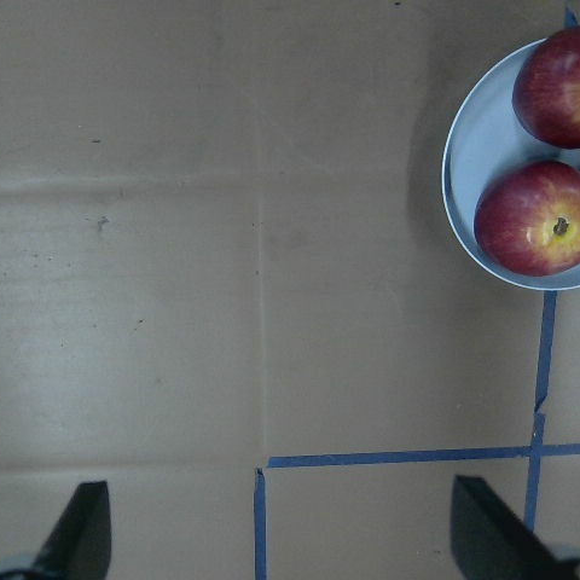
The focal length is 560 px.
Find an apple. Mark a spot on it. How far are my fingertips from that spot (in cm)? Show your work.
Where the fingertips would meet: at (277, 493), depth ≈ 16.0 cm
Apple: at (540, 216), depth ≈ 36.5 cm
Ahead = object depth - fingertip depth = 36.5 - 16.0 = 20.5 cm
Right of the fingertips ≈ 18.7 cm
Down from the fingertips ≈ -10.7 cm
Total distance = sqrt(ahead^2 + right^2 + down^2) = sqrt(20.5^2 + 18.7^2 + (-10.7)^2) = 29.7 cm
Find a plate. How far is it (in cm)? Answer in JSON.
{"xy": [487, 144], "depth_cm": 41.8}
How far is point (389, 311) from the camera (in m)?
0.449
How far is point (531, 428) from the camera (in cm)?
47.4
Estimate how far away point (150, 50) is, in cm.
40.4
